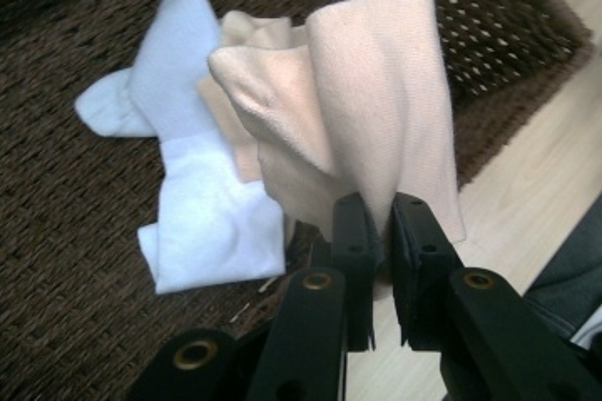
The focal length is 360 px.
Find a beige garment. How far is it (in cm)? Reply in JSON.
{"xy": [341, 104], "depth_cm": 9.6}
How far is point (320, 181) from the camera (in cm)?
12.2
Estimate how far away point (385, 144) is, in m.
0.098
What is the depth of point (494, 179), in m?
0.322
